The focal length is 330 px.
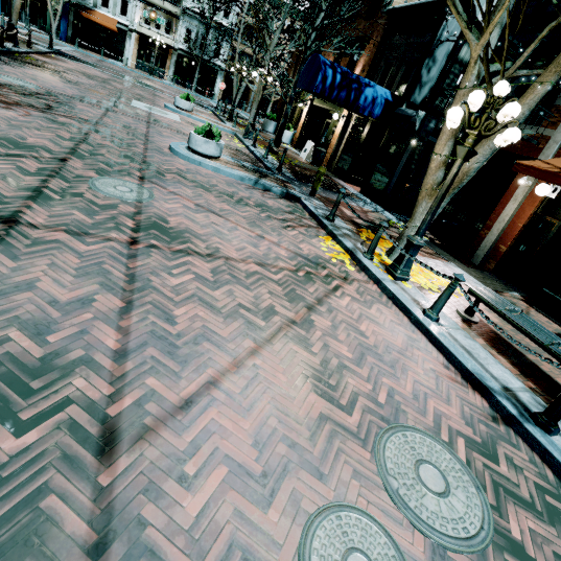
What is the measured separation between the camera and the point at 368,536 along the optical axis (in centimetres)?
232

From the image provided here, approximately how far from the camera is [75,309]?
3.16 meters

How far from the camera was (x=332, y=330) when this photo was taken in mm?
4372

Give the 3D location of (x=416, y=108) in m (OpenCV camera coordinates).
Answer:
(5.35, -6.79, 12.54)

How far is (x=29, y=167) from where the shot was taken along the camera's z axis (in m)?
5.37

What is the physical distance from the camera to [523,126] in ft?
31.6

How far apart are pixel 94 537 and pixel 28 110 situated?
383 inches

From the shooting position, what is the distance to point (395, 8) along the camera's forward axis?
13198 mm

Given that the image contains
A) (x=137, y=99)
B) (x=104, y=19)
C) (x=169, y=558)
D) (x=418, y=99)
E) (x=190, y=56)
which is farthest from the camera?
(x=190, y=56)

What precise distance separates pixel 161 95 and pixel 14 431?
24.4 meters

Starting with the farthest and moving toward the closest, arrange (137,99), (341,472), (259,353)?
(137,99)
(259,353)
(341,472)

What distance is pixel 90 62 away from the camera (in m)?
24.1

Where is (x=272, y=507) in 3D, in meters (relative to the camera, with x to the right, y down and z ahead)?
(-0.05, 1.47, 2.28)

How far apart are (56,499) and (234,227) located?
4.87m

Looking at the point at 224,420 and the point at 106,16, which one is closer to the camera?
the point at 224,420

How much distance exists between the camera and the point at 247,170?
10.4 meters

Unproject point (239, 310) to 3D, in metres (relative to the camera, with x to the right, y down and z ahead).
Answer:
(-0.48, 0.35, 4.03)

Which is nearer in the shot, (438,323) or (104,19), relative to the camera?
(438,323)

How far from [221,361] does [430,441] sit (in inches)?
84.6

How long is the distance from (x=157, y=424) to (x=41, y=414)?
72 centimetres

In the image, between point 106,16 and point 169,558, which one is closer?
point 169,558

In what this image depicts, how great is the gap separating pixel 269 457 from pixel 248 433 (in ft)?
0.78

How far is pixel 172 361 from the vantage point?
9.93ft
